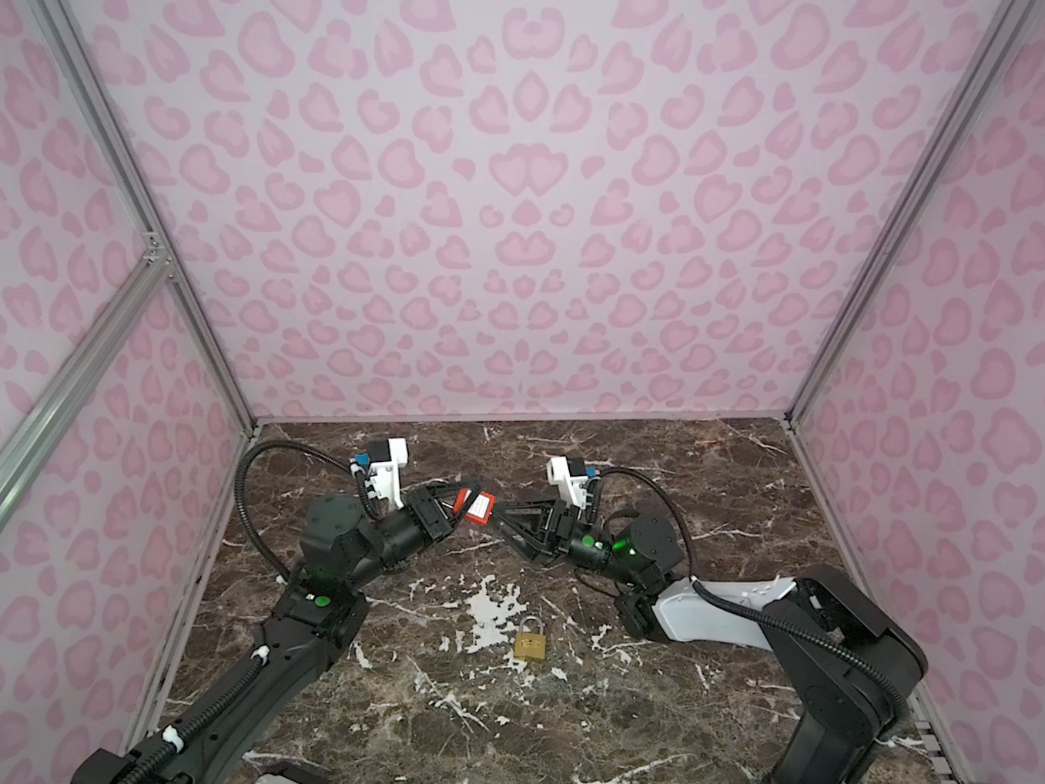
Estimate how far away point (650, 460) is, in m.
1.158
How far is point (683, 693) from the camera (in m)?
0.865
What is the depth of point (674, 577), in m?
0.717
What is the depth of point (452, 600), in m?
0.961
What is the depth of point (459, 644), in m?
0.915
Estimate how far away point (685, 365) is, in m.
1.175
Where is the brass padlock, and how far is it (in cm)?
(534, 647), 89.6 cm
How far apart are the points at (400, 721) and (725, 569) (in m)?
0.594
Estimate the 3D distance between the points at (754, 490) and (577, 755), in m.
0.605
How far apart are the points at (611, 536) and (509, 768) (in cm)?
36.0
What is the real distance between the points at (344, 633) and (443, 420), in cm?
70.1
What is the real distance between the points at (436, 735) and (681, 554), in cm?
44.6
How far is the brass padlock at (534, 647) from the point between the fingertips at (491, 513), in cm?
27.4
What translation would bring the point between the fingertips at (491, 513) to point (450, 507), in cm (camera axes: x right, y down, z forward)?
-5.0, -1.0, -3.5
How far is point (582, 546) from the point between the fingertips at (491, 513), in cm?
12.3
